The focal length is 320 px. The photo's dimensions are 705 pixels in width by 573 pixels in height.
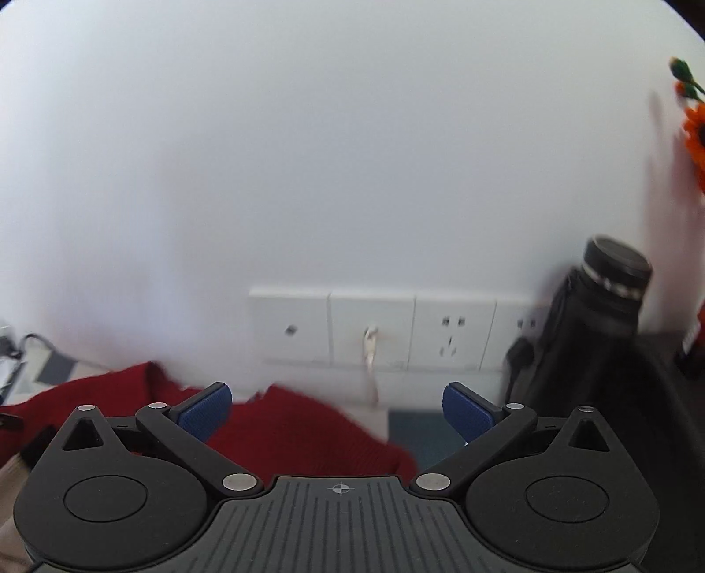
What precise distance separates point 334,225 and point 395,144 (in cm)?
8.5

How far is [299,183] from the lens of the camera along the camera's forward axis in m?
0.26

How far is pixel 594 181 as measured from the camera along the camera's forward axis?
204mm

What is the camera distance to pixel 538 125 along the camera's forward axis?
19.9 cm

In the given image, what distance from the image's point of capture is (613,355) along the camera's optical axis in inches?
7.79

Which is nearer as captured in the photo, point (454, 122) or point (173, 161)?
point (454, 122)

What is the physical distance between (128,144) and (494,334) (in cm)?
42.2

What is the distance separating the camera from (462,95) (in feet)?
0.67

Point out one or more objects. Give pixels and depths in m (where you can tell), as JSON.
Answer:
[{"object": "socket strip", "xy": [375, 329], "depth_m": 0.316}, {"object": "plugged-in cable", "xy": [370, 353]}, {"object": "black bottle", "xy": [604, 300], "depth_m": 0.187}]

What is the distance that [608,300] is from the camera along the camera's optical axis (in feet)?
0.61

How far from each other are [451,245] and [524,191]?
0.08 metres

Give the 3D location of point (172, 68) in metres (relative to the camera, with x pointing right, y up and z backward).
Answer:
(-0.151, 0.219, -0.223)

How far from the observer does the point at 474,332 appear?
298 mm

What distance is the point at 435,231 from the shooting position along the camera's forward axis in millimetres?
260

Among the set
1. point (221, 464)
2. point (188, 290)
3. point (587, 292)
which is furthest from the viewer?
point (188, 290)

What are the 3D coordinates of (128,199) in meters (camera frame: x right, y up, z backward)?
(-0.229, 0.114, -0.302)

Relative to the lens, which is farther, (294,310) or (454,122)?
(294,310)

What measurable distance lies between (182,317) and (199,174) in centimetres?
17.4
